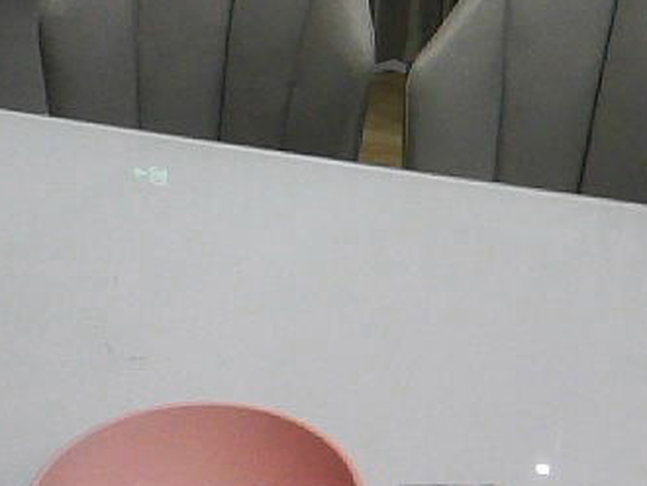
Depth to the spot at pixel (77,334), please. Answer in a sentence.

The camera's distance to the spot at pixel (77,334) comes out to 0.61 metres.

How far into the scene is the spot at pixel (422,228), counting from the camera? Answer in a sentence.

Looking through the camera, the spot at pixel (422,228) is about 0.79 metres away.

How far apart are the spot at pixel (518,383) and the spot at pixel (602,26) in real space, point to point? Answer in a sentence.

The real-world distance between the spot at pixel (518,383) and the spot at pixel (602,26) is approximately 0.84 metres.

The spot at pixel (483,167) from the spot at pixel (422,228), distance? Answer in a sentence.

The straight-line distance between the spot at pixel (483,167) and the spot at pixel (422,228) is 0.54 metres.

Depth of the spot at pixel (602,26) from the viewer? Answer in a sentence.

In camera coordinates, the spot at pixel (602,26) has a depth of 1.29 metres.

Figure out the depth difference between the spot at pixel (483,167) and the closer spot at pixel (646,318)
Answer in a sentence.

Depth-wise, the spot at pixel (483,167) exceeds the spot at pixel (646,318) by 0.64 metres.

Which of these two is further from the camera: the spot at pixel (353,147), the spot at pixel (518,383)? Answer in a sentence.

Between the spot at pixel (353,147) and the spot at pixel (518,383), the greater distance from the camera belongs to the spot at pixel (353,147).

